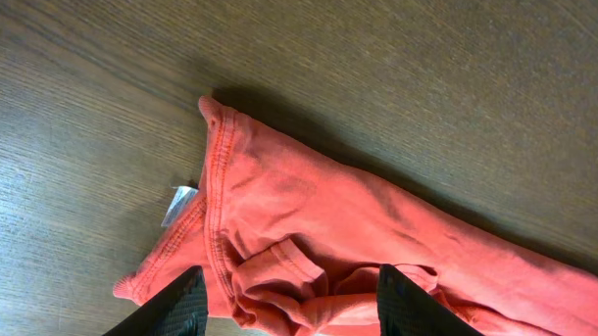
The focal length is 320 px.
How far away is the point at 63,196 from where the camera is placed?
202mm

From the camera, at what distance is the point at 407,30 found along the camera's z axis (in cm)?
20.2

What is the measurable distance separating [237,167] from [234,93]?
1.86 inches

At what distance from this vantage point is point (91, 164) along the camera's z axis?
0.198 metres

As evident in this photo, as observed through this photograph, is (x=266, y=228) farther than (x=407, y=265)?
No

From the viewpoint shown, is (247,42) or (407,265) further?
(407,265)

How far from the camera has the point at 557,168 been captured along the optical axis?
26.1cm

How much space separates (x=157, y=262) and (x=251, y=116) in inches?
4.60

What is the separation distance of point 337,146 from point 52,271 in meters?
0.219

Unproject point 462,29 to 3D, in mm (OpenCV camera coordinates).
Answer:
(106, -90, 208)

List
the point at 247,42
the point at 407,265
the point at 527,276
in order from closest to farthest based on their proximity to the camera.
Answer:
1. the point at 247,42
2. the point at 407,265
3. the point at 527,276

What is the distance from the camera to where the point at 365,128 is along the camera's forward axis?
221 mm

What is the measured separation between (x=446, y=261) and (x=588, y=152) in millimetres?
149

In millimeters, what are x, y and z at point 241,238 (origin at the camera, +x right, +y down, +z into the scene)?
(-38, 47, 210)

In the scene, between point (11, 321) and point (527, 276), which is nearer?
point (11, 321)

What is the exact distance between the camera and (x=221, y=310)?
0.230 metres

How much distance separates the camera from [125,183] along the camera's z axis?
0.677 ft

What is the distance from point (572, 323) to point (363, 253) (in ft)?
0.812

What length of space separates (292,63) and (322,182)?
0.077m

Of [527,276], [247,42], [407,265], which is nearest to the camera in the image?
[247,42]

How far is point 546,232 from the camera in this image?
0.930 feet

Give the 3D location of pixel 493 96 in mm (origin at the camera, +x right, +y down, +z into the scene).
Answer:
(139, -51, 228)

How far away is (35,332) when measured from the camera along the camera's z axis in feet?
0.769
